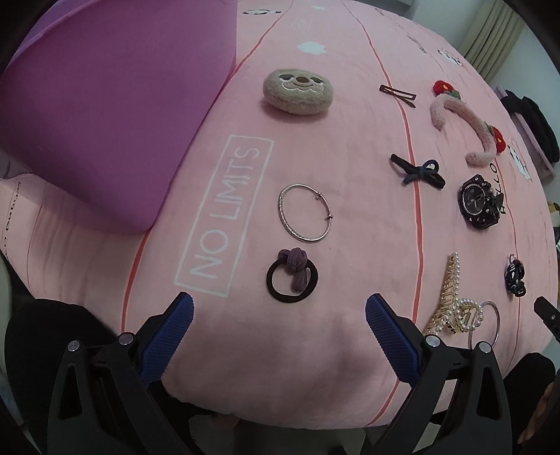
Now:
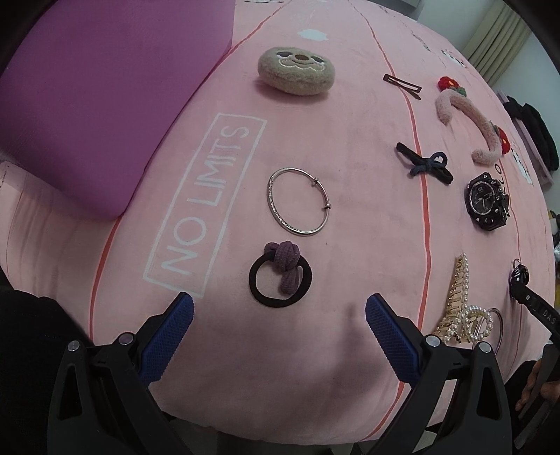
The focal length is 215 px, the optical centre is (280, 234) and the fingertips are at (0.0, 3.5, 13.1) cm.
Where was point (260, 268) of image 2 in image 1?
[275, 271]
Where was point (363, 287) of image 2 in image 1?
[363, 287]
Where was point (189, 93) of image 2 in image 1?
[202, 115]
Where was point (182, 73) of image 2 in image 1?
[195, 98]
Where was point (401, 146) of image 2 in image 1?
[395, 157]
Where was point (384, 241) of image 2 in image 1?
[380, 245]
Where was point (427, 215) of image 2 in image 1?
[420, 219]
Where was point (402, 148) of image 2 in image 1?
[396, 159]
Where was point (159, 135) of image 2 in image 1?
[178, 156]
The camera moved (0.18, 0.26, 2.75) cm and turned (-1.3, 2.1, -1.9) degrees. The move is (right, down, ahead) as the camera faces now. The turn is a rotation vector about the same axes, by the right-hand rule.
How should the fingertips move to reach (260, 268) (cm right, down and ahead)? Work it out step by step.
Match in image 1: (275, 271)
Lens distortion: small
With the camera's turn undone = (275, 271) rotated by (1.3, -2.1, 1.9) degrees = (266, 266)
Shift in x = 266 - 260 = 6 px, too small to triangulate
Estimated depth ≈ 13.4 cm
Right of the camera = (x - centre x) · depth / focal length = (260 - 280) · 13.4 / 215 = -1.2 cm
Down from the camera = (y - centre y) · depth / focal length = (268 - 234) · 13.4 / 215 = 2.1 cm
From the fingertips = (right, down, depth) - fingertips = (-1.2, 2.1, 13.4) - (0.0, 3.5, 13.1) = (-1.2, -1.4, 0.3) cm
Between the fingers? maybe
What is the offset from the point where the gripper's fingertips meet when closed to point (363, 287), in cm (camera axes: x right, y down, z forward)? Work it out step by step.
Match in image 1: (363, 287)
Lens distortion: small
With the camera's turn undone = (363, 287) rotated by (1.3, -2.1, 1.9) degrees = (352, 284)
Shift in x = 352 - 363 = -11 px
Pixels from centre = 352 - 280 = 72 px
Depth = (focal length · move right - pixels from centre · move ahead) / shift = (215 · 0.18 - 72 · 2.75) / (-11) = (38.7 - 198) / (-11) = -159.3 / (-11) = 14.5 cm
Right of the camera ≈ 6.0 cm
Down from the camera ≈ 3.9 cm
From the fingertips = (right, down, depth) - fingertips = (6.0, 3.9, 14.5) - (0.0, 3.5, 13.1) = (6.0, 0.4, 1.4) cm
Between the fingers? no
